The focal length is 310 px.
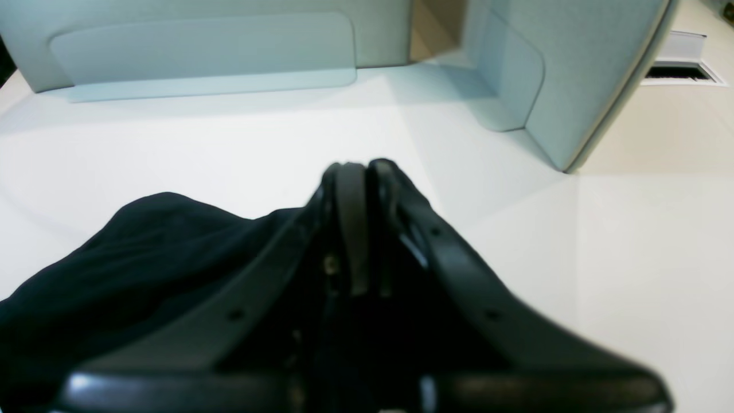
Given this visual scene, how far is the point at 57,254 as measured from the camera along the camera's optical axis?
33.9 centimetres

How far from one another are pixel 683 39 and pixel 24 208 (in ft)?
3.718

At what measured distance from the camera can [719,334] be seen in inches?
11.35

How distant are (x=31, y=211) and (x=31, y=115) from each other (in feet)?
0.772

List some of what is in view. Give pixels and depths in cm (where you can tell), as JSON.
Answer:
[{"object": "t-shirt", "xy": [143, 258]}, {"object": "table", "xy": [230, 143], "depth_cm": 45.1}]

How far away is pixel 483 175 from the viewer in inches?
16.25

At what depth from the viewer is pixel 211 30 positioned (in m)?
0.493

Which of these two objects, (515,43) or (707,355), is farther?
(515,43)

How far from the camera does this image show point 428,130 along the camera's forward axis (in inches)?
18.45

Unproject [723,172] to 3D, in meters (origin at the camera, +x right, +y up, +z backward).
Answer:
(0.482, 0.047, -0.417)

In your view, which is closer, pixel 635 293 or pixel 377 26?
pixel 635 293

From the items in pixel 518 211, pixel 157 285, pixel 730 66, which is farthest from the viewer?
pixel 730 66

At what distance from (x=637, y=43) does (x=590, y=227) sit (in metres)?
0.191

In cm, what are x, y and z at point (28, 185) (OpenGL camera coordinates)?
(-44.3, 2.8, -40.3)

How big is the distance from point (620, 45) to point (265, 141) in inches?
16.54

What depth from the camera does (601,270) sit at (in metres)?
0.330

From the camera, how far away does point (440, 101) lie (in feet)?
1.667

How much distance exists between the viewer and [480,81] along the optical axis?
20.91 inches
